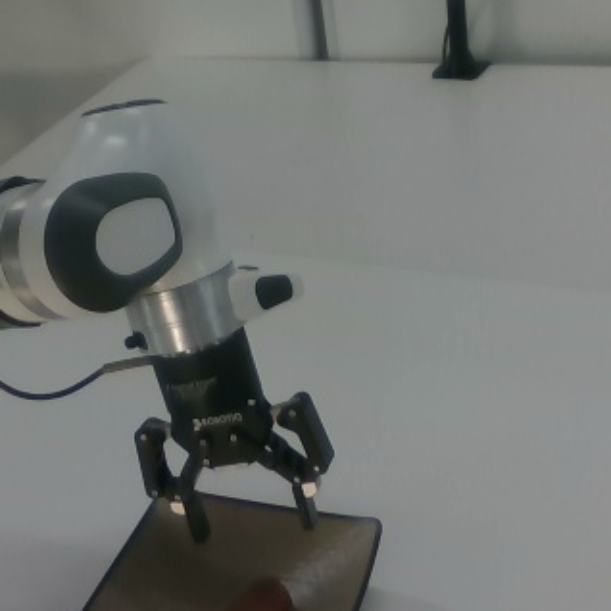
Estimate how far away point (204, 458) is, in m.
0.894
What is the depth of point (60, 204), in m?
0.737
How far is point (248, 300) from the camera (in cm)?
85.0
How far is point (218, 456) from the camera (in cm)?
89.0
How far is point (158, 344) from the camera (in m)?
0.837
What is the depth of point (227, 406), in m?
0.851
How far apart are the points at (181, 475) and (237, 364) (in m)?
0.108
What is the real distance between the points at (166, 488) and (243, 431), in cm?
8.9
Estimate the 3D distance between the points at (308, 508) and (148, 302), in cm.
20.5
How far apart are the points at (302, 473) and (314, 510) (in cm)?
3.3
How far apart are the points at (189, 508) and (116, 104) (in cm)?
32.2
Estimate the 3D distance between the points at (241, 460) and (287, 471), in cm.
3.7
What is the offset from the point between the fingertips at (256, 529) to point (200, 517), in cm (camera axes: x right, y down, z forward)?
-4.4, -0.7, 1.3
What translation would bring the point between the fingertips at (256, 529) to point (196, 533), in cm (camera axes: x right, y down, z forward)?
-4.7, 0.4, 0.5
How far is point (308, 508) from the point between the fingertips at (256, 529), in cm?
5.2
